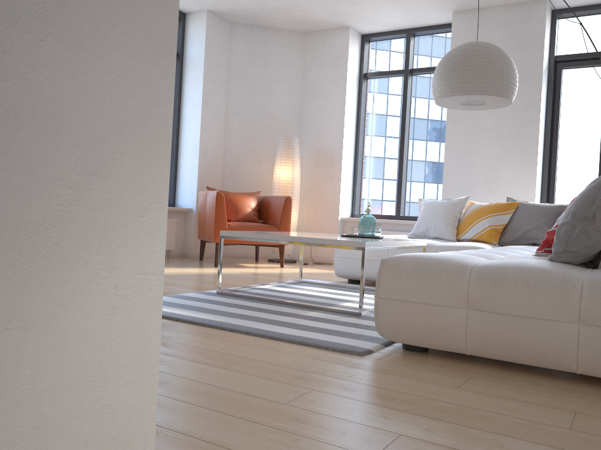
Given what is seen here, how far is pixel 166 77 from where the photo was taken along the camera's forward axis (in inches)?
31.1

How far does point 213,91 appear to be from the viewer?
22.8 feet

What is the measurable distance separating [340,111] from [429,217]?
94.5 inches

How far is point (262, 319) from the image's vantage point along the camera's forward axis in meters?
2.99

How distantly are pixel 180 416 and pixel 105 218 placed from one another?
100 cm

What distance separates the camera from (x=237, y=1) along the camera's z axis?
21.2 ft

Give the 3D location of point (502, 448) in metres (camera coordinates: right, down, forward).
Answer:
(0.52, 0.58, 1.45)

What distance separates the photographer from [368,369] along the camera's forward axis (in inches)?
85.1

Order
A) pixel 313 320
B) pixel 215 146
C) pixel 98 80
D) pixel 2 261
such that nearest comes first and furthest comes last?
pixel 2 261 → pixel 98 80 → pixel 313 320 → pixel 215 146

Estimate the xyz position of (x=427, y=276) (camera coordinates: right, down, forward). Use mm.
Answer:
(537, 217, 2371)

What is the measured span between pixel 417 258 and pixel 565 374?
2.43 ft

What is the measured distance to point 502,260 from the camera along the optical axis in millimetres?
2405

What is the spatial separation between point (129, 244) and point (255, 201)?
18.8 feet

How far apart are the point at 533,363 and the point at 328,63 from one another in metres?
5.70

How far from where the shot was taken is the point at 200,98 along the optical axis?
6.80 m

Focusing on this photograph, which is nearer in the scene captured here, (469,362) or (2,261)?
(2,261)

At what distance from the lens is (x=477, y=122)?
20.4 feet

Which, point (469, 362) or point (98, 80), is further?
point (469, 362)

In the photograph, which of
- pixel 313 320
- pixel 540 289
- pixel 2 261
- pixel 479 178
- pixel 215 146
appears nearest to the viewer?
pixel 2 261

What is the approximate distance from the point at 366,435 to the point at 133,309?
3.09 feet

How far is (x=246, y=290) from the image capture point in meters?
4.11

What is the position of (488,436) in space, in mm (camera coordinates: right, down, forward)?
(513, 576, 1534)

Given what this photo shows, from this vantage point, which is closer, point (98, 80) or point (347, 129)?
point (98, 80)
